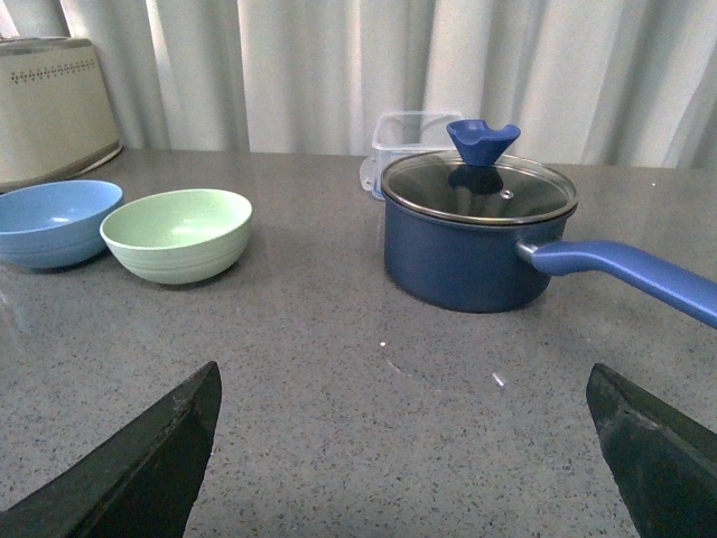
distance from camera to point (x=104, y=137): 29.2 inches.
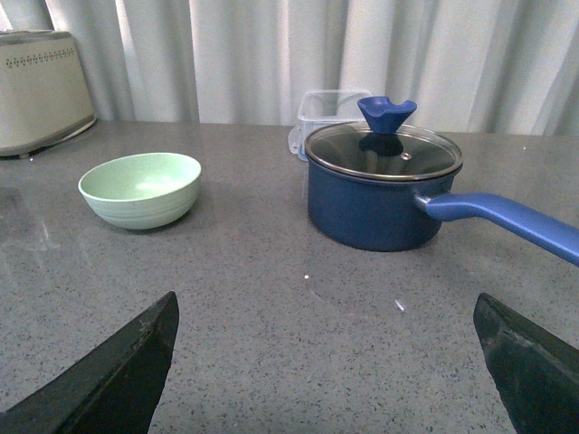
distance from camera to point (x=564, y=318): 11.8 inches.
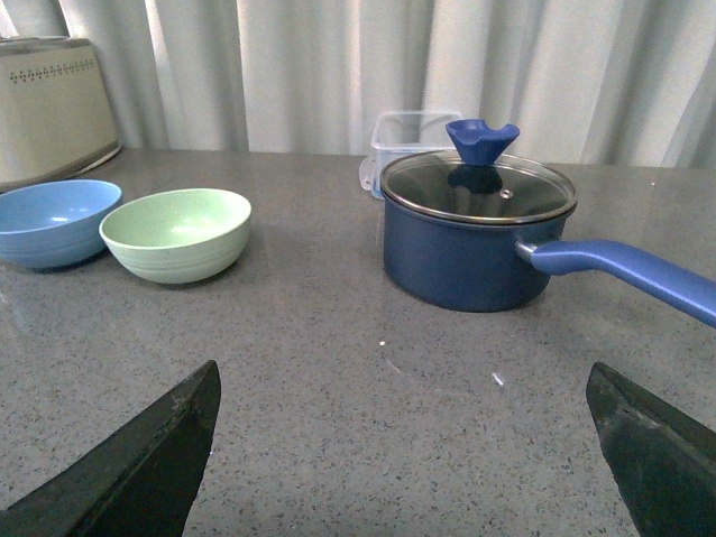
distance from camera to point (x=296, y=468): 9.8 inches.
